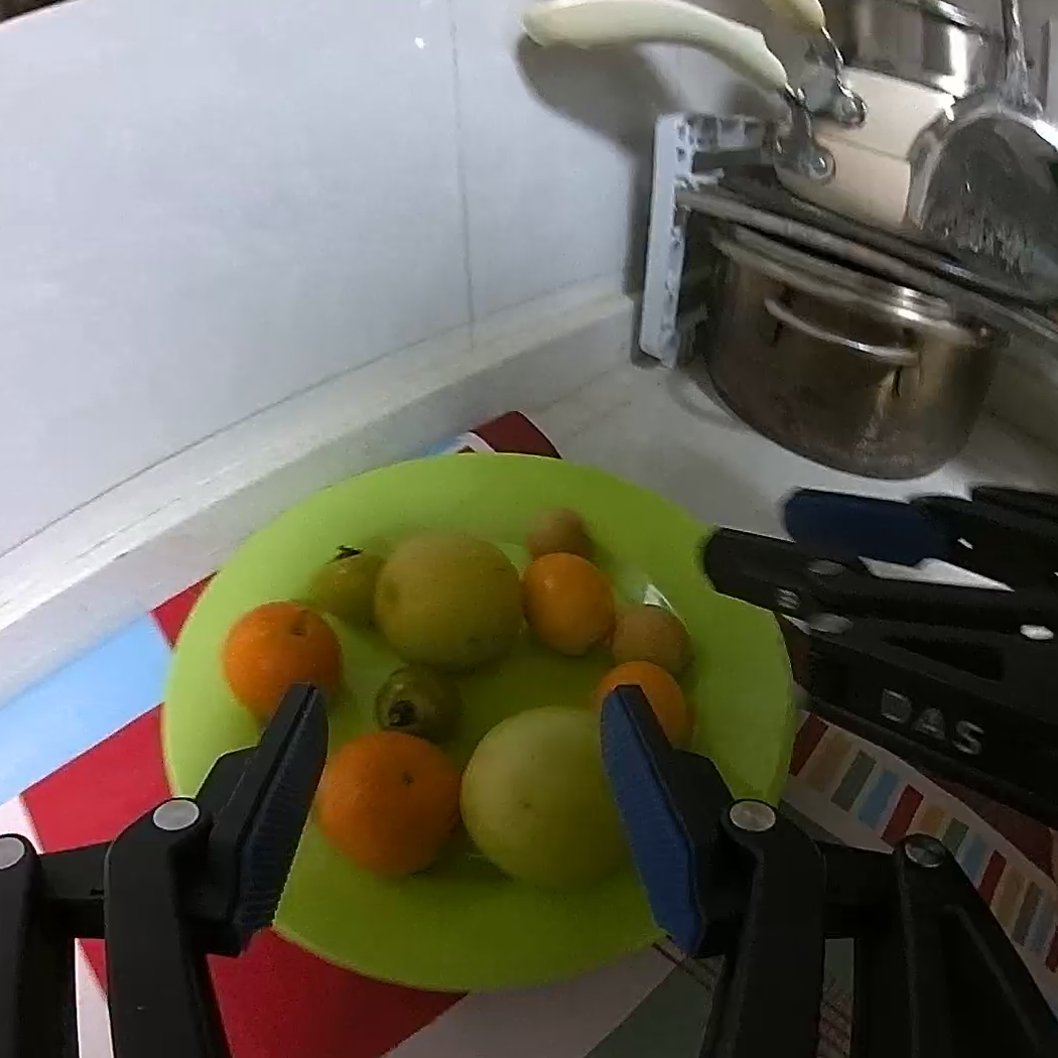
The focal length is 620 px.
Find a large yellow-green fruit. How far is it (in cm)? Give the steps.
Position in the image: (445, 588)
Edges: (375, 601), (521, 601)
Apparent size = 521 - 375 = 146 px
Real size ≈ 4.8 cm
Depth = focal length · real size / apparent size = 620 · 4.8 / 146 = 20.4 cm
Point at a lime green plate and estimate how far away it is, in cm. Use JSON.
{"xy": [456, 926], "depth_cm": 14.5}
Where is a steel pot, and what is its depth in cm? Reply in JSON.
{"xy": [860, 371], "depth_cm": 25.6}
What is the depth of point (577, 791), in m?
0.140
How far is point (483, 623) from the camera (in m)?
0.197
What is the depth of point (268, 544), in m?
0.248
